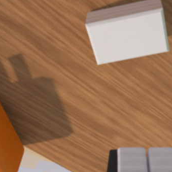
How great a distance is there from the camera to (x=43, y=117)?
0.21 m

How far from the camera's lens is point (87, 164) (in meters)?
0.23

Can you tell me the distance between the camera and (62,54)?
180 mm

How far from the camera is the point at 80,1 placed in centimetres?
16.1

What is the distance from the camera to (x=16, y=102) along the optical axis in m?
0.20

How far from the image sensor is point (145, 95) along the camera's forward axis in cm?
19.2

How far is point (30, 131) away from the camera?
21.7 centimetres

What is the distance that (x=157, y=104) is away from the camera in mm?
196
